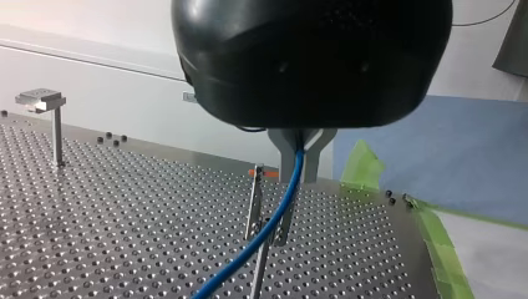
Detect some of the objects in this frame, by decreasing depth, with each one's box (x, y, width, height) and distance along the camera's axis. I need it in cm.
1. green tape: [341, 140, 44, 51]; 71.5 cm
2. green tape: [407, 194, 121, 36]; 66.9 cm
3. slim metal post: [51, 107, 14, 60]; 54.1 cm
4. metal platform on post: [0, 115, 437, 184]; 47.6 cm
5. green tape: [407, 197, 67, 102]; 46.9 cm
6. slim metal post: [250, 234, 24, 65]; 30.5 cm

